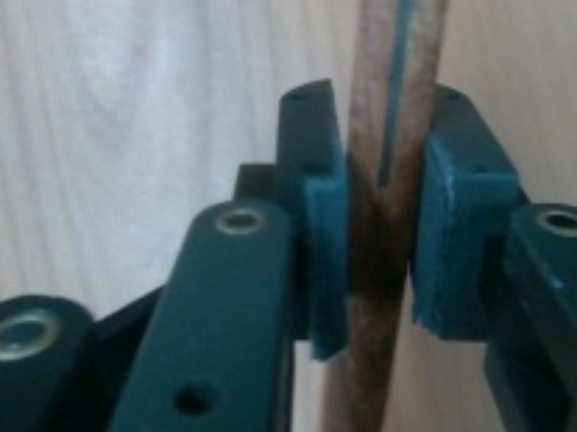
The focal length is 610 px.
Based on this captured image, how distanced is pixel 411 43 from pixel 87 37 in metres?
0.107

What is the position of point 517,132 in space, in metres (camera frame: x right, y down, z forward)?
(0.055, -0.020, 0.142)

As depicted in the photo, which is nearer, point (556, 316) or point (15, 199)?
point (556, 316)

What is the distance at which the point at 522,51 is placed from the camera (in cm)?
14.4

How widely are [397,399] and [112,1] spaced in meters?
0.125

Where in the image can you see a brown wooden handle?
[405,23]

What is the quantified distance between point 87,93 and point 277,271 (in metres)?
0.110

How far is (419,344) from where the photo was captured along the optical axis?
0.468 feet

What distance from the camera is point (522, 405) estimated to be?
77mm

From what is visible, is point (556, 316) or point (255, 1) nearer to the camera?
point (556, 316)

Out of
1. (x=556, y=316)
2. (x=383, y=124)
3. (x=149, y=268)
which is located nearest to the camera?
(x=556, y=316)

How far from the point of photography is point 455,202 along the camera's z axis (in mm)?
83

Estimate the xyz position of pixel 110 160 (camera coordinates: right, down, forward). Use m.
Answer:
(-0.045, -0.014, 0.158)

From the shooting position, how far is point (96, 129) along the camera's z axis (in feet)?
0.521

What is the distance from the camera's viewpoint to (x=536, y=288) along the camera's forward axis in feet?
0.235

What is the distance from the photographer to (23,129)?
162 mm

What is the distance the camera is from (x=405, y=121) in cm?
8.8

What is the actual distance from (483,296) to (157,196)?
0.302ft
